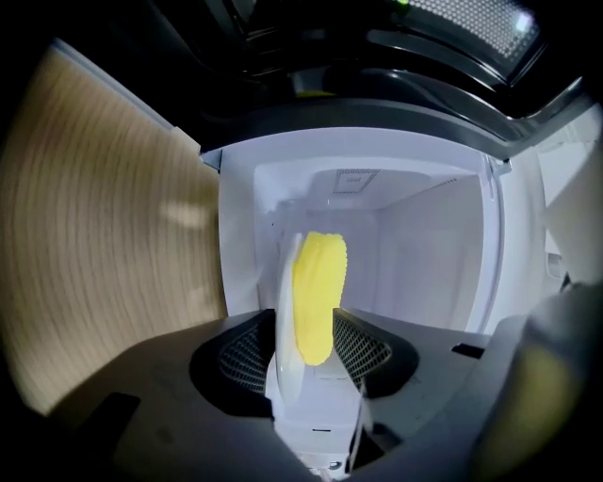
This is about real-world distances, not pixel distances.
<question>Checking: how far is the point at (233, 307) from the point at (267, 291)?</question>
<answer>0.029 meters</answer>
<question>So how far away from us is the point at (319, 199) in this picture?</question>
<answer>0.259 meters</answer>
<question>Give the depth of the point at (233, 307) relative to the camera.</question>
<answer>0.094 meters</answer>
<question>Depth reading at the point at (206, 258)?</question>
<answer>0.093 meters</answer>
